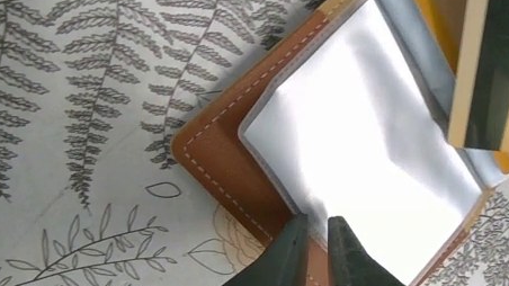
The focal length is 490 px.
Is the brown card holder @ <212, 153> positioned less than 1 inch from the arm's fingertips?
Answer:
No
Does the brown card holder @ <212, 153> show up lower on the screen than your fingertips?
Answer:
No
